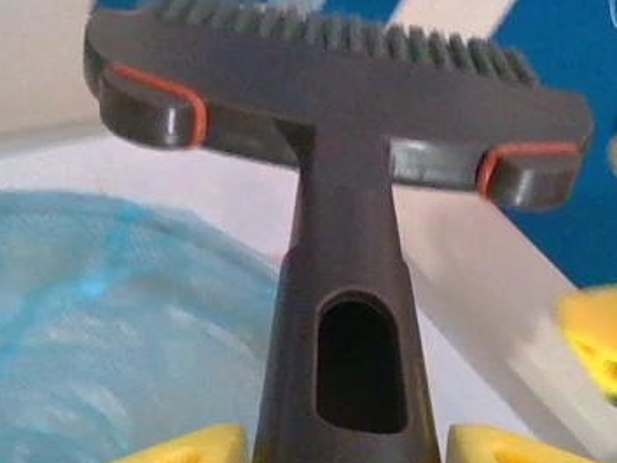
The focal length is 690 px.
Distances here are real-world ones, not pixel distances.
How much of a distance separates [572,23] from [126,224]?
0.51 m

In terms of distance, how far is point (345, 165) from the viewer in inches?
5.49

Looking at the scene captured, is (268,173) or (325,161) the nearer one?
(325,161)

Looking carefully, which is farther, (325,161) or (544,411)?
(544,411)

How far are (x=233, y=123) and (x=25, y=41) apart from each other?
0.57 m

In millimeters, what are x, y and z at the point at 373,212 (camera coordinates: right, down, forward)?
(12, -4, 124)

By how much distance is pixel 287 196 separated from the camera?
820 mm

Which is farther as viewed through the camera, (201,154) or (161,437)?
(201,154)

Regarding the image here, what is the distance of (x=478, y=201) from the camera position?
77.1 cm

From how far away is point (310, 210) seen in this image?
0.409 ft

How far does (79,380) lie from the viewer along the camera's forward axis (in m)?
0.39

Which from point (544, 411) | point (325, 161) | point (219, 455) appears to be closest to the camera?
point (219, 455)

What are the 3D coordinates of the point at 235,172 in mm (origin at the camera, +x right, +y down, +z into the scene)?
(-86, -70, 811)

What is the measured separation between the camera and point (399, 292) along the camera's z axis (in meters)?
0.11

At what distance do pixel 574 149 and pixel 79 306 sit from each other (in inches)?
9.92

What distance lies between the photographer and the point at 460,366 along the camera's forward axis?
75.0 cm

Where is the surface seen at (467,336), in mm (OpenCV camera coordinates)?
(183, 120, 790)

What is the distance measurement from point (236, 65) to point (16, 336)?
0.22m

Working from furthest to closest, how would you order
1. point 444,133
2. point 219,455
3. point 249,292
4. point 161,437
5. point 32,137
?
1. point 32,137
2. point 161,437
3. point 249,292
4. point 444,133
5. point 219,455

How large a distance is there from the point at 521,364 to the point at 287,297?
0.74 metres

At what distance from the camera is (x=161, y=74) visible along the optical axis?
0.546ft

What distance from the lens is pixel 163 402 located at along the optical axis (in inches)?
15.47

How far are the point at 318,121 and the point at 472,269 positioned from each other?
2.207 feet
